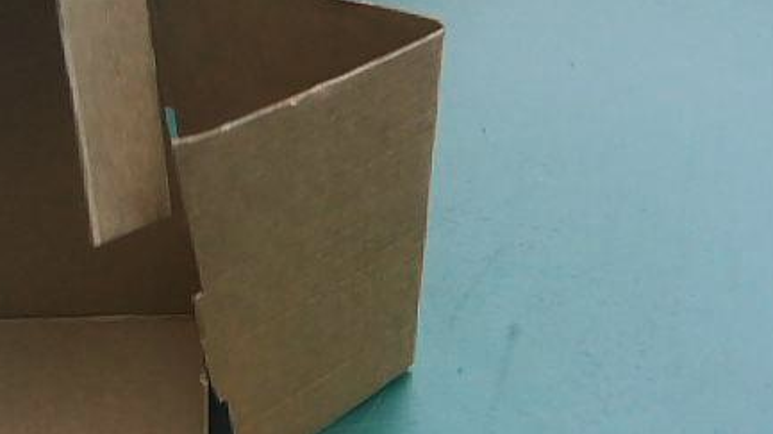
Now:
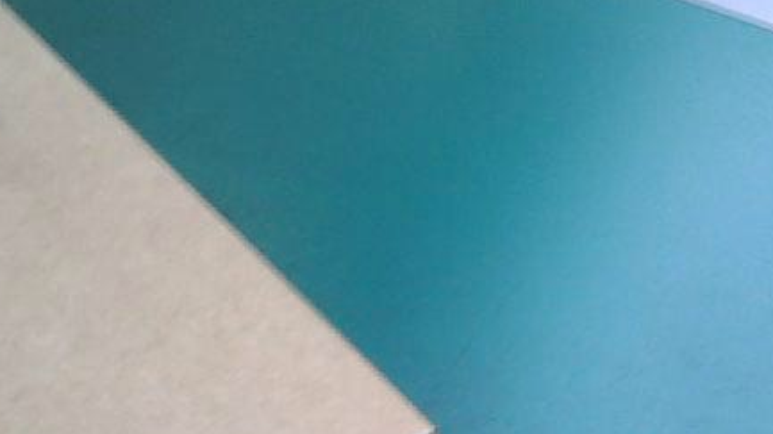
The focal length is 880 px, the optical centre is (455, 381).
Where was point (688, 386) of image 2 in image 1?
hidden
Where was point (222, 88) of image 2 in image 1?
out of view
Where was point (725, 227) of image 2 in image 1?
hidden
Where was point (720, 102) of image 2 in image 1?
out of view
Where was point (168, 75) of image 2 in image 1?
out of view
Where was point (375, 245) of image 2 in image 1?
hidden
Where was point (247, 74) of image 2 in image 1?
out of view
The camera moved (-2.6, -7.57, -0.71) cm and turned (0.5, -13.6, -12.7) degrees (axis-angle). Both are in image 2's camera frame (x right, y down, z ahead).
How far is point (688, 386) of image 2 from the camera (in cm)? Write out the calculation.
Same point in image 1: hidden, so can't triangulate
Depth ~ 48.5 cm
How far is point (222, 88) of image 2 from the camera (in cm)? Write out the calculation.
Same point in image 1: out of view, so can't triangulate
Depth ~ 59.3 cm
